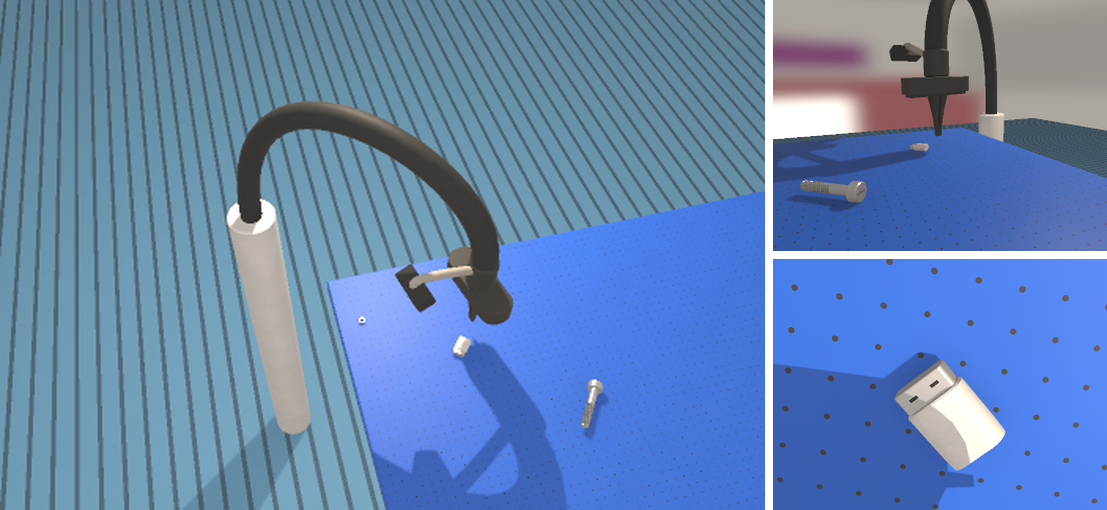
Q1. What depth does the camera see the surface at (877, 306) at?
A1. 0.186 m

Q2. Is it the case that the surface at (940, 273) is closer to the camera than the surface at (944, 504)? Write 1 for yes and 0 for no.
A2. 1

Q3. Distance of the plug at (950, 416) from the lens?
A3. 0.184 m

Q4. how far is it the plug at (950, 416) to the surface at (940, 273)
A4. 0.044 m

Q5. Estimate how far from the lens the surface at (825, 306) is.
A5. 0.188 m

